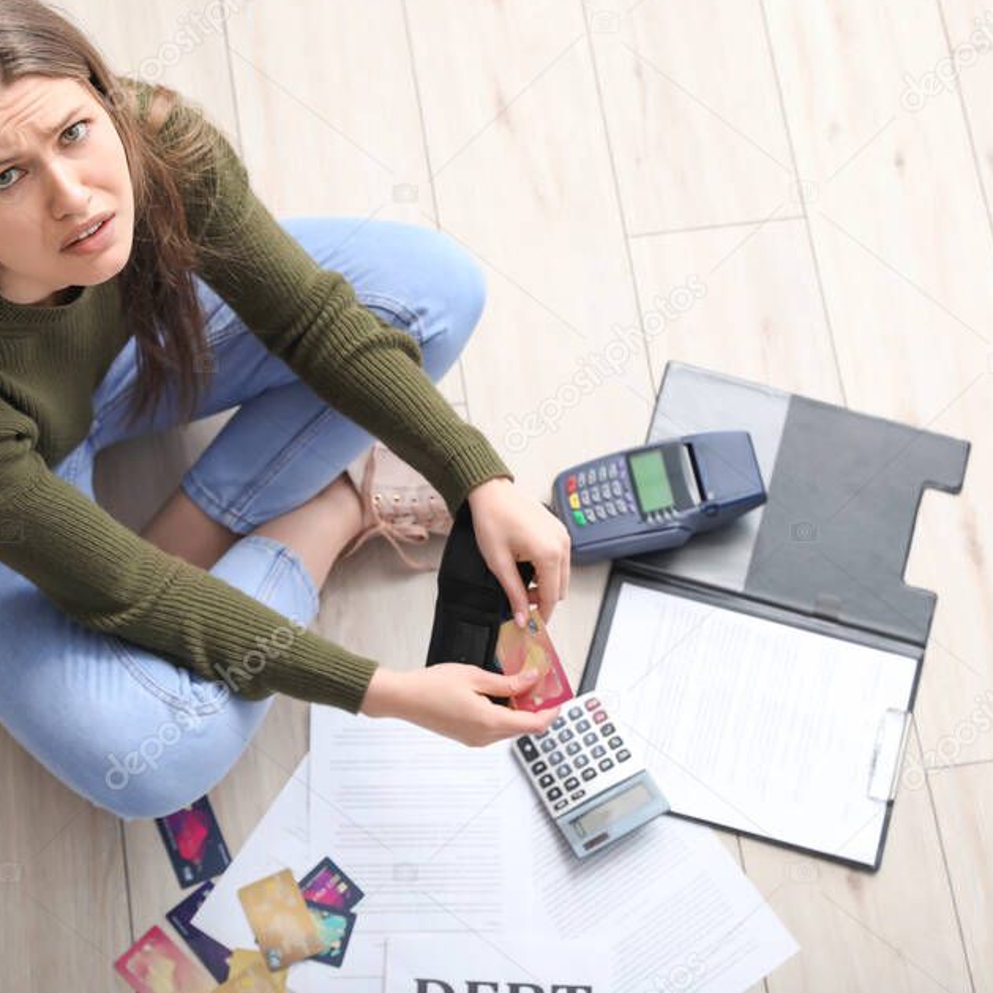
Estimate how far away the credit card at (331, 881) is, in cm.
129.2
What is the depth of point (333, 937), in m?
1.279
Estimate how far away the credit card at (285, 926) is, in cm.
127.9
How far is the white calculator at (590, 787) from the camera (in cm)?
130.6
